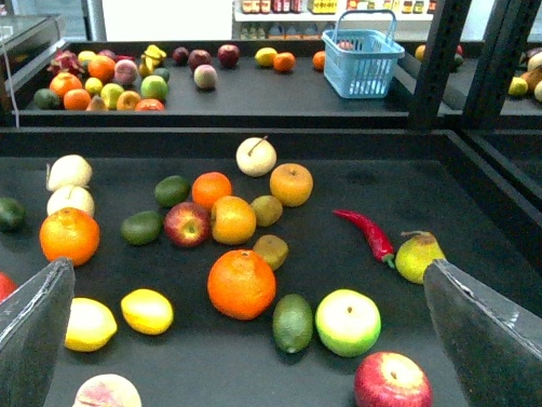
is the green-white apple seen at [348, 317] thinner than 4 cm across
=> No
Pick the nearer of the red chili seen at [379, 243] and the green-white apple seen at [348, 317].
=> The green-white apple
